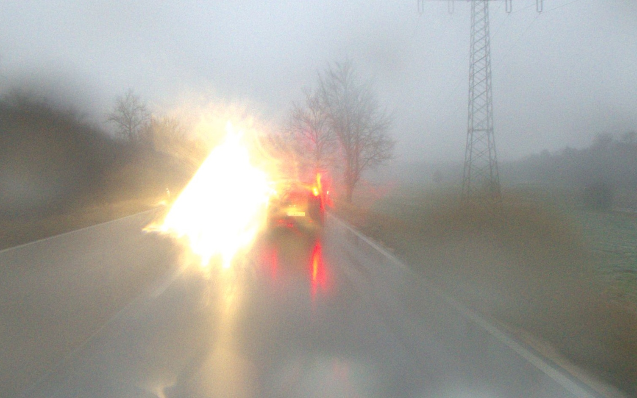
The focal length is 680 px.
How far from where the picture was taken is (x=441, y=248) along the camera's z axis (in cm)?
1454

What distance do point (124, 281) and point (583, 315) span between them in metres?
6.19

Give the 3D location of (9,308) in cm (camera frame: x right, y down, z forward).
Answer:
(-352, 119, 773)

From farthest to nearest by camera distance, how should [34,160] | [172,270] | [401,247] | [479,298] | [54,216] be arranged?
[34,160] > [54,216] > [401,247] > [172,270] > [479,298]

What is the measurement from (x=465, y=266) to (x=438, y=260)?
3.14ft

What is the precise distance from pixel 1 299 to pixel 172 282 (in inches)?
96.7

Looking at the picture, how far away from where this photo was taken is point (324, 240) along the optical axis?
733 inches

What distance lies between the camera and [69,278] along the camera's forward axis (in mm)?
10083

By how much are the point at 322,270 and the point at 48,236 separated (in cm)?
709

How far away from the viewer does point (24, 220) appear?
2202cm

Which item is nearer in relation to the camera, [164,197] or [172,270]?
[172,270]

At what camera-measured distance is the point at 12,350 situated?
19.3ft

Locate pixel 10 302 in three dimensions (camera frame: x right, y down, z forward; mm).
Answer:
(-3529, 1134, 7778)

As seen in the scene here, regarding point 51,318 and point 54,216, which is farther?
point 54,216

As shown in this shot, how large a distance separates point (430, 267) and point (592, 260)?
32.7m

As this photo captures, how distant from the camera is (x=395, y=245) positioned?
51.3ft

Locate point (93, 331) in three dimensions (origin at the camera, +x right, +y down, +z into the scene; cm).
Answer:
(-224, 125, 677)

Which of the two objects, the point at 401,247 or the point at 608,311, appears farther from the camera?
the point at 401,247

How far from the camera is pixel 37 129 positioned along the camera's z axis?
2945 centimetres

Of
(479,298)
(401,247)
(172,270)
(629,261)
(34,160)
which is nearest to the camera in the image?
(479,298)

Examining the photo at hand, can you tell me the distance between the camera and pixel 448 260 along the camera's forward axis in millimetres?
12588

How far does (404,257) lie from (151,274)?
5.49 m

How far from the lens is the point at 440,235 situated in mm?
16615
